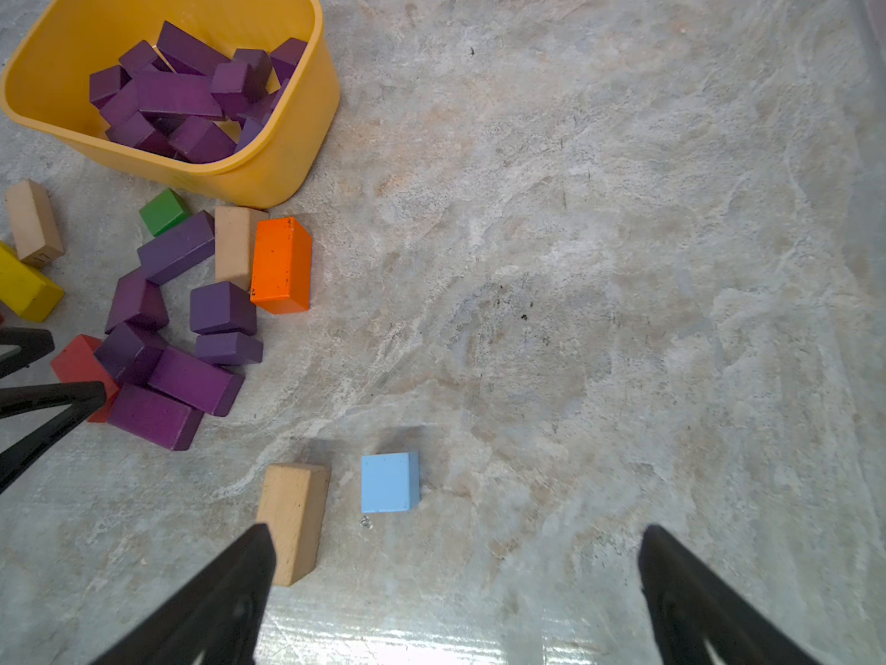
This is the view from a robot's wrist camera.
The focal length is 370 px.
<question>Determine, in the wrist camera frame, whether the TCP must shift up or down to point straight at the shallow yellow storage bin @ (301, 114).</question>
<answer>up</answer>
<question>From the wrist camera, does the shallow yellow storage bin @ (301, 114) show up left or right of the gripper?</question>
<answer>left</answer>
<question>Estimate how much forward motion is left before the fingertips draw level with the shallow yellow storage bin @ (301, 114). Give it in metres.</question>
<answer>0.270</answer>
